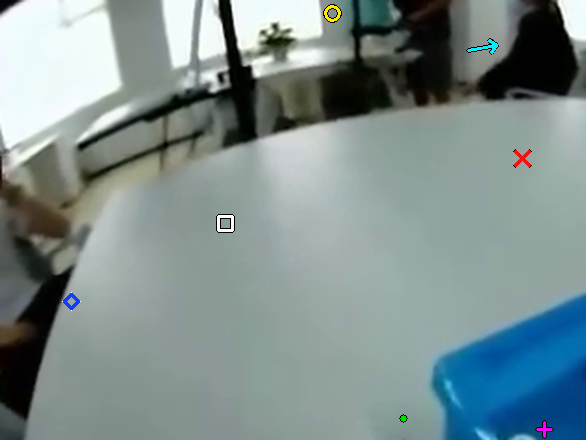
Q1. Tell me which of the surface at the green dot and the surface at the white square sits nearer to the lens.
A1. surface at the green dot

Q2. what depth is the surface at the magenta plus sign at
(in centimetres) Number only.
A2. 14

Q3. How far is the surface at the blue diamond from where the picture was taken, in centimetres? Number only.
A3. 36

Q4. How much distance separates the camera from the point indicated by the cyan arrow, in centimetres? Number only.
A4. 307

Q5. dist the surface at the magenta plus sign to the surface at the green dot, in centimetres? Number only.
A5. 7

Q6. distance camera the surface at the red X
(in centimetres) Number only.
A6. 44

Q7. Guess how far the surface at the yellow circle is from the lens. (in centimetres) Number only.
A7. 362

